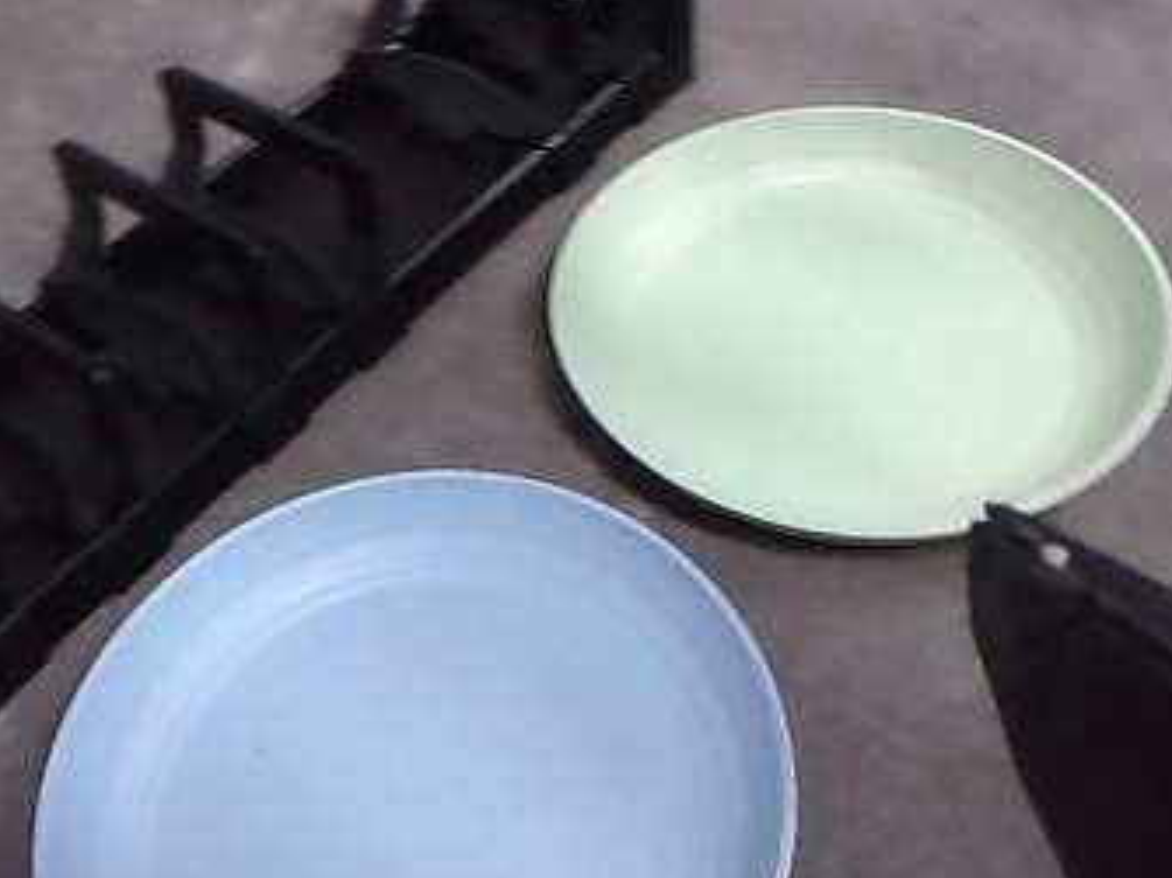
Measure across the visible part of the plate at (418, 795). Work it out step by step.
True span ≈ 20.0 cm
Opposite edges: (43, 778), (792, 778)
Apparent span = 792 − 43 = 749 px
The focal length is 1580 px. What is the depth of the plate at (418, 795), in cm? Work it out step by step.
Distance from the camera = focal length × true span ÷ apparent span = 1580 × 20.0 ÷ 749 = 42.2 cm
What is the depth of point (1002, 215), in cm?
57.4
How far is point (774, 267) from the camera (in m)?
0.572
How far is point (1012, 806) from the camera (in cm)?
41.8
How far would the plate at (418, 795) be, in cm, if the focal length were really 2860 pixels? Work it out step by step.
Distance from the camera = focal length × true span ÷ apparent span = 2860 × 20.0 ÷ 749 = 76.4 cm
